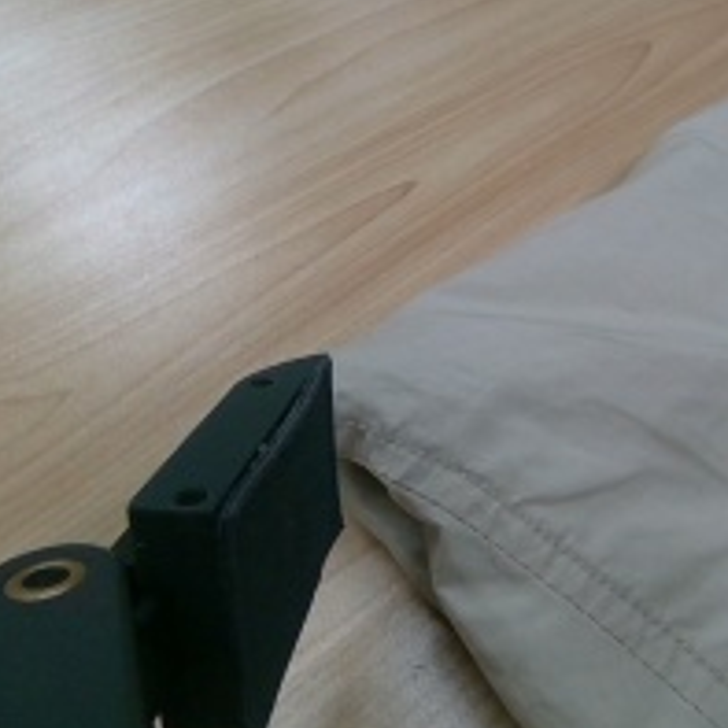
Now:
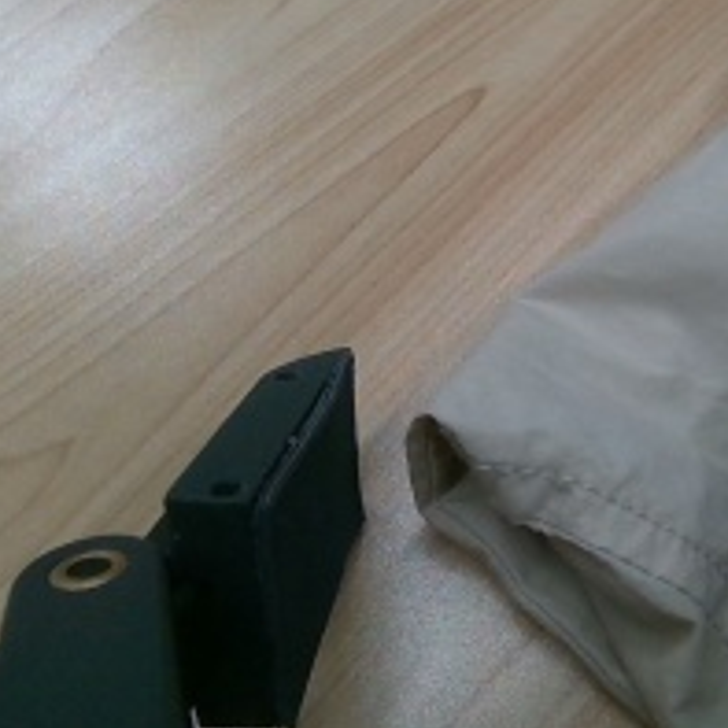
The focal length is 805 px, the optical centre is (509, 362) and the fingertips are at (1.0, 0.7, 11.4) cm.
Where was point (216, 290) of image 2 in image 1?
[191, 301]
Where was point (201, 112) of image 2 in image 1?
[203, 180]
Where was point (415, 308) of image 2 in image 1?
[331, 327]
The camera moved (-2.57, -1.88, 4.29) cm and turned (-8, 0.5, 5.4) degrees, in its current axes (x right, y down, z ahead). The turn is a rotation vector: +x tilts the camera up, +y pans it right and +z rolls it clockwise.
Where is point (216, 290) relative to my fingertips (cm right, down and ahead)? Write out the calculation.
Same point in image 1: (191, 301)
Lens distortion: small
With the camera's turn undone = (191, 301) rotated by (8, -0.5, -5.4) degrees = (167, 217)
Shift in y = 217 − 290 = -73 px
Pixels from centre = 217 − 362 = -145 px
Depth = (focal length × move down − pixels from centre × move ahead) ÷ shift = (805 × (-1.88) − (-145) × 4.29) ÷ (-73) = (-1513.4 − (-622.05)) ÷ (-73) = -891.35 ÷ (-73) = 12.2 cm
Right of the camera = (x − centre x) × depth ÷ focal length = (216 − 509) × 12.2 ÷ 805 = -4.4 cm
Down from the camera = (y − centre y) × depth ÷ focal length = (290 − 362) × 12.2 ÷ 805 = -1.1 cm
From the fingertips = (right, down, depth) − fingertips = (-4.4, -1.1, 12.2) − (1.0, 0.7, 11.4) = (-5.4, -1.8, 0.8) cm
Between the fingers? no
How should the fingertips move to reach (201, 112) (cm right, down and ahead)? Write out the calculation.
Same point in image 1: (203, 180)
Lens distortion: small
With the camera's turn undone = (203, 180) rotated by (8, -0.5, -5.4) degrees = (160, 88)
Shift in x = 160 − 201 = -41 px
Pixels from centre = 160 − 509 = -349 px
Depth = (focal length × move right − pixels from centre × move ahead) ÷ shift = (805 × (-2.57) − (-349) × 4.29) ÷ (-41) = (-2068.85 − (-1497.21)) ÷ (-41) = -571.64 ÷ (-41) = 13.9 cm
Right of the camera = (x − centre x) × depth ÷ focal length = (201 − 509) × 13.9 ÷ 805 = -5.3 cm
Down from the camera = (y − centre y) × depth ÷ focal length = (112 − 362) × 13.9 ÷ 805 = -4.3 cm
From the fingertips = (right, down, depth) − fingertips = (-5.3, -4.3, 13.9) − (1.0, 0.7, 11.4) = (-6.3, -5.0, 2.5) cm
Between the fingers? no
